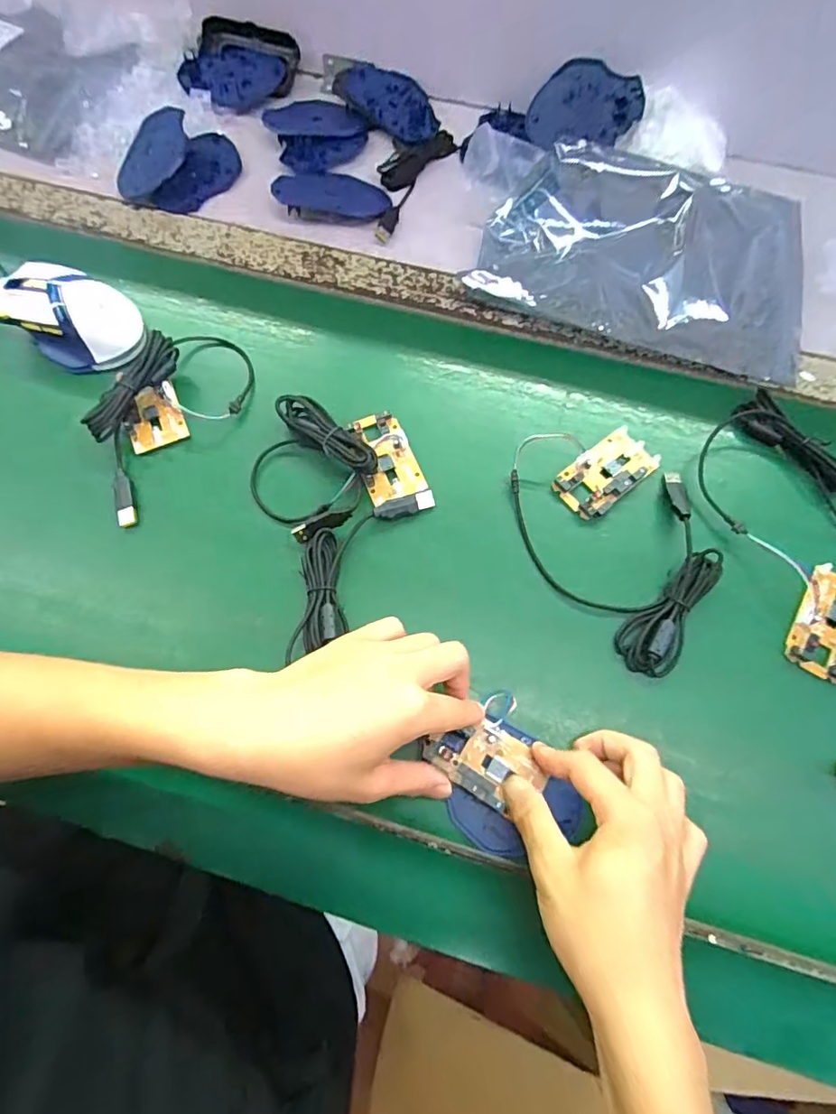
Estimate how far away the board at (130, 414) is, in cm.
44.1
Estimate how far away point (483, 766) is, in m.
0.345
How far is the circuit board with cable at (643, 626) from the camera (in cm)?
40.6
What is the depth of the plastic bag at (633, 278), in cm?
47.1
